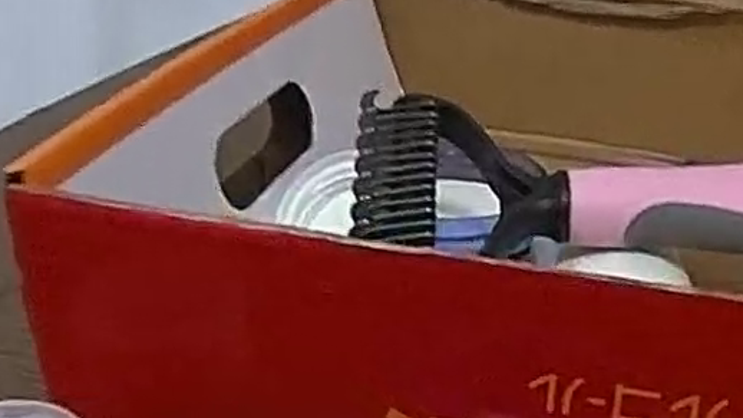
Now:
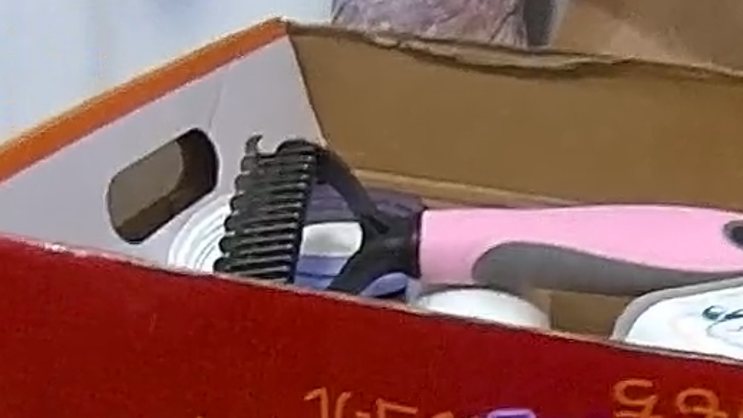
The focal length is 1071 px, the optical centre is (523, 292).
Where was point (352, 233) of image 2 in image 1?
[482, 193]
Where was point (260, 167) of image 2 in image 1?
[381, 124]
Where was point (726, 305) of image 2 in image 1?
out of view
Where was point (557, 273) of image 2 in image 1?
[702, 233]
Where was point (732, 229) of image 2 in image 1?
out of view
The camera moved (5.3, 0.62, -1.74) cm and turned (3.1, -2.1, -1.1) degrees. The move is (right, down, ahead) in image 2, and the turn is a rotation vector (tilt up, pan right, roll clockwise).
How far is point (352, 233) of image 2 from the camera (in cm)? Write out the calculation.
Same point in image 1: (482, 193)
Lens distortion: small
Corrected for the turn = (482, 193) rotated by (-3.1, 2.1, 1.1) degrees = (523, 251)
Parallax in x = 523 - 352 = 171 px
Pixels from centre = 523 - 523 = 0 px
Depth = (focal length × move right - pixels from centre × move ahead) / parallax = (1071 × 5.3 - 0 × (-1.74)) / 171 = (5676.3 - 0) / 171 = 5676.3 / 171 = 33.2 cm
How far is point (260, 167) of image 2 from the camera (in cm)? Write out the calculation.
Same point in image 1: (381, 124)
Lens distortion: too large to triangulate
Estimated depth ≈ 32.8 cm
